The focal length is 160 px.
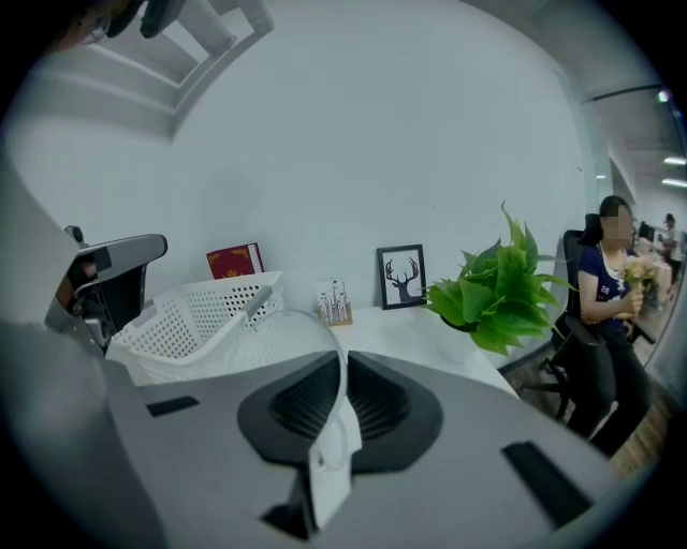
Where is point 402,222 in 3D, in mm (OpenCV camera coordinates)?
(189, -157, 480)

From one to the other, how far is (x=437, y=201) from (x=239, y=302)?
634mm

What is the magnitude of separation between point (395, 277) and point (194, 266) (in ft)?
2.58

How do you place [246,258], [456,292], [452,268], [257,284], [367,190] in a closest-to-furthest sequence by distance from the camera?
[456,292], [257,284], [246,258], [367,190], [452,268]

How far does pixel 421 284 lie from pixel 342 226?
31.2 cm

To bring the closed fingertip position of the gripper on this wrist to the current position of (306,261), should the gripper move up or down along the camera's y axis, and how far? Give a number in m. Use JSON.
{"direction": "up", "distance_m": 0.090}

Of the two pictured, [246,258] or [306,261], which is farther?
[306,261]

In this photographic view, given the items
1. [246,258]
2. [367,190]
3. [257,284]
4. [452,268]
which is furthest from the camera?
[452,268]

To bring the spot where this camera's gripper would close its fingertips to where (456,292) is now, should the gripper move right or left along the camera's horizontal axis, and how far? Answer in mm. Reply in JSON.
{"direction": "right", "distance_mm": 168}

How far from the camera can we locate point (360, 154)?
42.5 cm

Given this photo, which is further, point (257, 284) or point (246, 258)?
point (246, 258)

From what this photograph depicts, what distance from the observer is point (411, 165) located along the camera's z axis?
42.8 centimetres

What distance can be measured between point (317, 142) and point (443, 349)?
658 mm

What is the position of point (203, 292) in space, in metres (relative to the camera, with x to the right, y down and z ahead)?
(-0.341, 0.049, 0.329)

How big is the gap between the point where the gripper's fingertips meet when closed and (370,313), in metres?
0.42

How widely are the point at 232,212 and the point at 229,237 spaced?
89mm

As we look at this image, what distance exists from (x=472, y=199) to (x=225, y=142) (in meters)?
0.88

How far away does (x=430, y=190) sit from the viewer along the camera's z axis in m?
0.45

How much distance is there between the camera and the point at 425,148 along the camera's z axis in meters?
0.41

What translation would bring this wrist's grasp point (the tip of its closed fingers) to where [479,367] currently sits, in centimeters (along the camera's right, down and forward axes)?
(28.8, 14.1, 13.8)

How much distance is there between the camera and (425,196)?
0.45 m

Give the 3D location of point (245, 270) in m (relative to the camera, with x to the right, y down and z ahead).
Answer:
(-0.272, -0.005, 0.420)

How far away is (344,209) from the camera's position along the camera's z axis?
0.48 m

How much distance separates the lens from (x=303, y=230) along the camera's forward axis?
49.6cm

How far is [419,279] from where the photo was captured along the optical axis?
494 millimetres

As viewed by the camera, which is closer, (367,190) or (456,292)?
(456,292)

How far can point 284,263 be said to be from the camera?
527mm
